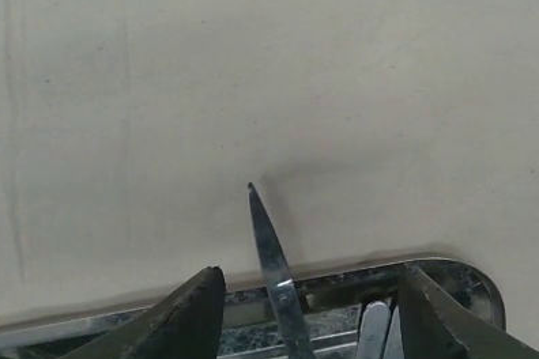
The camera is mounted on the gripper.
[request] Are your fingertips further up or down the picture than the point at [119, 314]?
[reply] up
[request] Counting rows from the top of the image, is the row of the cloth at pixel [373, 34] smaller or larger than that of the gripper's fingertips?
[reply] smaller
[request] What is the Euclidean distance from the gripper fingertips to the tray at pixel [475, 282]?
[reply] 0.098 meters
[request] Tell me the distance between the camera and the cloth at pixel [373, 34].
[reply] 0.192 meters
